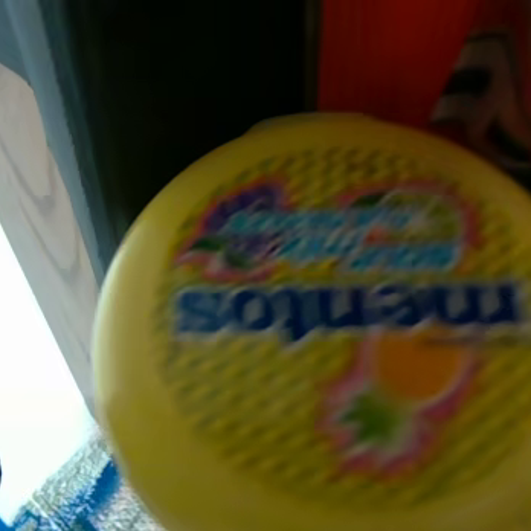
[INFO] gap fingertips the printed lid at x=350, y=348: 4.2 centimeters.
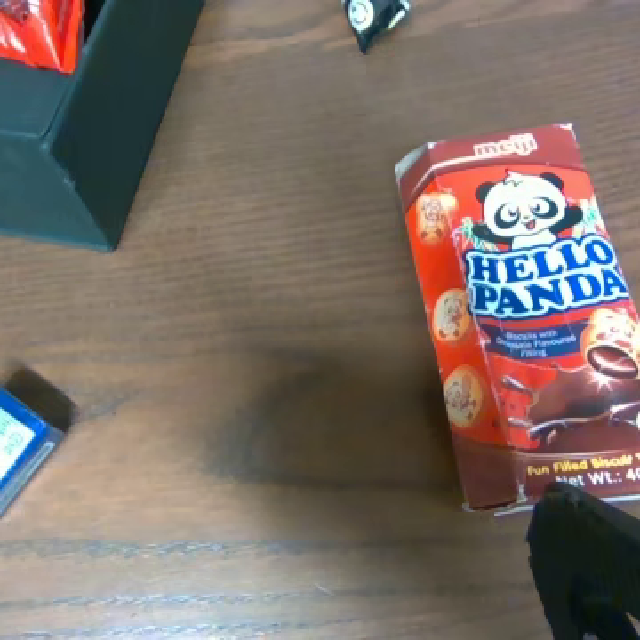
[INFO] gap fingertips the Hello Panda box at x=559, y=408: 13.9 centimeters.
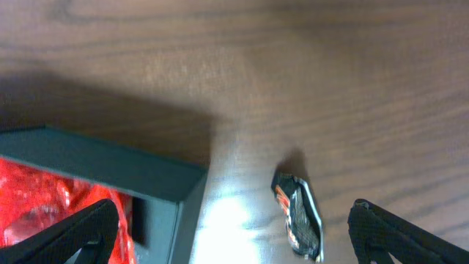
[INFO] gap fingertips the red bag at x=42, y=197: 18.7 centimeters.
